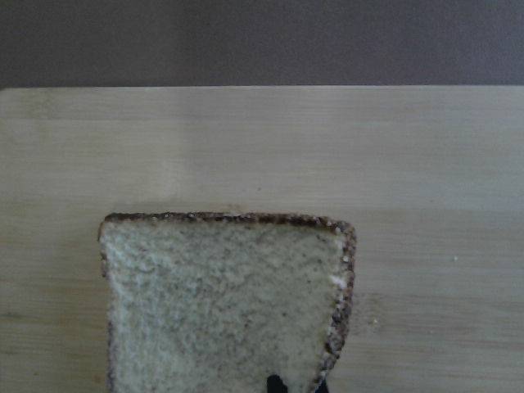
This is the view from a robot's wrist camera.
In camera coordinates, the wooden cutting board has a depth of 169 millimeters.
